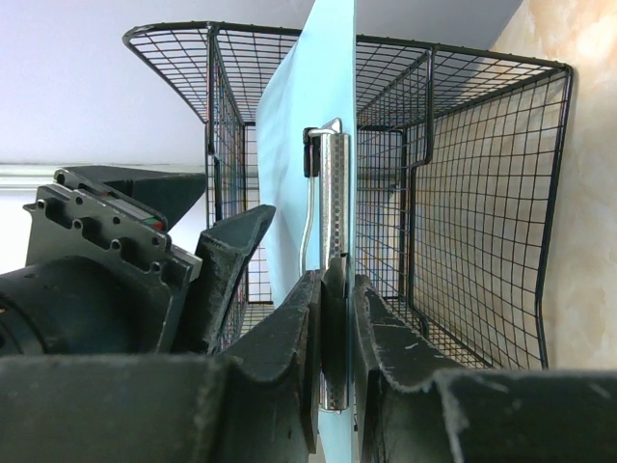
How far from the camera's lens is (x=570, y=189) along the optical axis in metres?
0.24

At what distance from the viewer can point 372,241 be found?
2.063ft

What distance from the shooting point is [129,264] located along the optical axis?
17.4 centimetres

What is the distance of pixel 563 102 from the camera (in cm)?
24.2

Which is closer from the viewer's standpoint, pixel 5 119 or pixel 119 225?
pixel 119 225

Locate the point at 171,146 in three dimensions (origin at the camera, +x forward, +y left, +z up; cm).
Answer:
(57.6, 18.5, 11.6)

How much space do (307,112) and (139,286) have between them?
0.318 feet

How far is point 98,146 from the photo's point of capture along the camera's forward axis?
0.57 m

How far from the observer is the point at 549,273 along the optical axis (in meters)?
0.26

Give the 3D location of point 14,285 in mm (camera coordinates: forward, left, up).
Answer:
(148, 100, -19)

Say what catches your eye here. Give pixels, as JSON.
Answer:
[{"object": "light-blue clipboard", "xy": [307, 145]}]

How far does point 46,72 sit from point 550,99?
46.4 cm

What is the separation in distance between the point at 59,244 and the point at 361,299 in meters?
0.14

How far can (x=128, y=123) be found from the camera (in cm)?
52.4

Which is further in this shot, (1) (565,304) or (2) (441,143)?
(2) (441,143)

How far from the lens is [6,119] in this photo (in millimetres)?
506

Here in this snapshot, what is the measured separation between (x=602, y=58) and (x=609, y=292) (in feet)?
0.41

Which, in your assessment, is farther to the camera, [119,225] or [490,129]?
[490,129]
